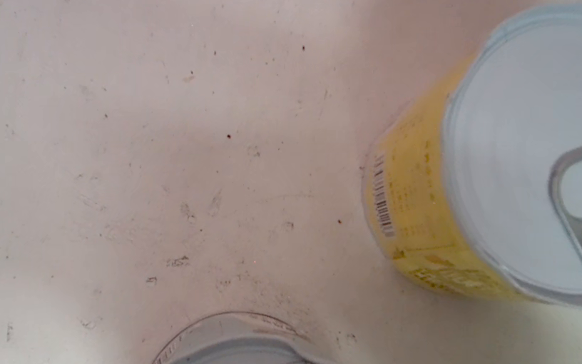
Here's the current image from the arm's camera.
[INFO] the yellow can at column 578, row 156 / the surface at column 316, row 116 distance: 3.4 inches
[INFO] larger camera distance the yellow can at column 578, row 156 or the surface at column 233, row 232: the surface at column 233, row 232
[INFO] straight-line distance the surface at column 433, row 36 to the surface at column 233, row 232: 4.2 inches
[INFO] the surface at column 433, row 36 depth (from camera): 8.0 inches
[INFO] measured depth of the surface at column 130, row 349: 6.4 inches
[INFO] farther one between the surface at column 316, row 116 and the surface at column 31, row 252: the surface at column 316, row 116
